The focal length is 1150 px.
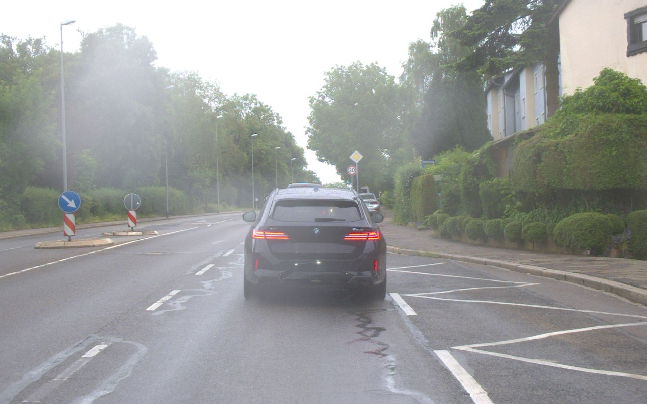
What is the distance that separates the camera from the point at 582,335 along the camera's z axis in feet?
38.6

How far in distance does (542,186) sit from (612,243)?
257 cm

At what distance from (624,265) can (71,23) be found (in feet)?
141

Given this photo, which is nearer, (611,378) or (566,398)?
(566,398)

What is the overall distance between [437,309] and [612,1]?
67.7ft

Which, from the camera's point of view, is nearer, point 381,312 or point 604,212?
point 381,312

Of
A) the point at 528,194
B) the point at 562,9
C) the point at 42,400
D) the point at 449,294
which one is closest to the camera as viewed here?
the point at 42,400

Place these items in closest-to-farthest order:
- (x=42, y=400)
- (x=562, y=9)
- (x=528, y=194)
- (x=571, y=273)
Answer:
(x=42, y=400) < (x=571, y=273) < (x=528, y=194) < (x=562, y=9)

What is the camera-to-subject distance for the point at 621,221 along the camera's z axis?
23589mm

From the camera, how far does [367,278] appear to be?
46.5ft

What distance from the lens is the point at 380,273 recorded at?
14142mm

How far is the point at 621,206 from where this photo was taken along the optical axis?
24450 millimetres

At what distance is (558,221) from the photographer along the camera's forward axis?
84.5 feet

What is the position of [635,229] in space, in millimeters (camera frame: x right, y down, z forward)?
(6475, 639, 23801)

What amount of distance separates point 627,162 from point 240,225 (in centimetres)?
1225

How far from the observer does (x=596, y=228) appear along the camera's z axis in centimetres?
2330

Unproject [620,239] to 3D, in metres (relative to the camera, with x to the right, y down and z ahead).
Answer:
(6.07, 0.85, 23.45)

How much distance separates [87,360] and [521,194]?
19637 mm

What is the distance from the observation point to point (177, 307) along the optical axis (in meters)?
14.3

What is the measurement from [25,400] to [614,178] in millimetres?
17797

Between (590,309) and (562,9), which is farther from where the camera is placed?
(562,9)

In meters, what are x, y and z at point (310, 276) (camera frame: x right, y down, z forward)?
(-0.13, 0.96, 14.20)

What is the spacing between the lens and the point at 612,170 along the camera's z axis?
78.4ft
